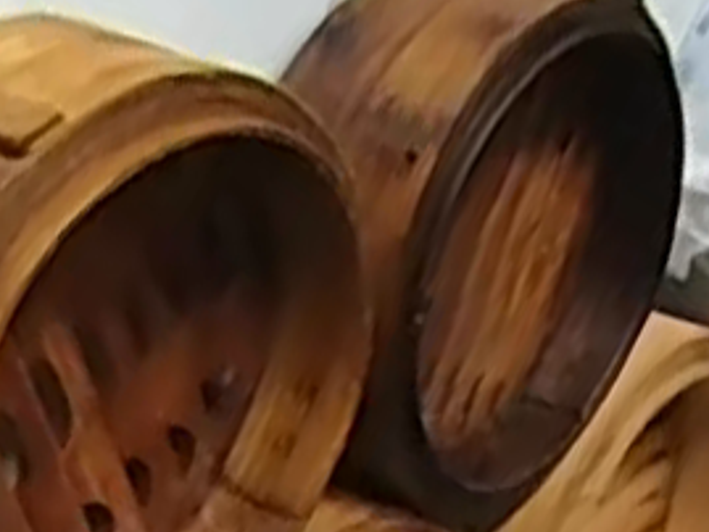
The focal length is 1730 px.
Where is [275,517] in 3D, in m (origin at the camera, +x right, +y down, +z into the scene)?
(-0.019, 0.062, 0.422)

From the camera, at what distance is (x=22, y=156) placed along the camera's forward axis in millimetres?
317

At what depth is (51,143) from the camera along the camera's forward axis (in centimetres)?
32.0

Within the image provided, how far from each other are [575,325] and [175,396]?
0.547 ft

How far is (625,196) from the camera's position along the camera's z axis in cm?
52.0

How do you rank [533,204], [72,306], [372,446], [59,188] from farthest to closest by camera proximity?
1. [533,204]
2. [372,446]
3. [72,306]
4. [59,188]

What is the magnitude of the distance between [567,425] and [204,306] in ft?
0.533

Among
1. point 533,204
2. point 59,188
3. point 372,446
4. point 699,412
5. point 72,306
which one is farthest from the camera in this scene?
point 699,412

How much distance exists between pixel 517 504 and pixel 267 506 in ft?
0.403

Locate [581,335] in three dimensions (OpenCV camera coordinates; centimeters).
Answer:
(6.9, 2.2, 53.7)

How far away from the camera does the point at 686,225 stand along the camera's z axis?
23.53 inches

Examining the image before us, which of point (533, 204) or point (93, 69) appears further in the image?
point (533, 204)

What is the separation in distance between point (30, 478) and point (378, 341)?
9.1 centimetres

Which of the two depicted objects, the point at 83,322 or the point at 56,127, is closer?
the point at 56,127

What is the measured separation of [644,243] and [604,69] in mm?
63

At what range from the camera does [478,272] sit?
1.640 ft

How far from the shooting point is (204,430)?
0.422 metres

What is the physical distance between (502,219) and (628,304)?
0.196 ft

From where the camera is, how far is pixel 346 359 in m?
0.417

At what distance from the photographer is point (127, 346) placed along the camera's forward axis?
39.1cm

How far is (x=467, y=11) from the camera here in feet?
1.488

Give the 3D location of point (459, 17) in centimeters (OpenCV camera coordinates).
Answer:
(2.7, -6.4, 45.2)
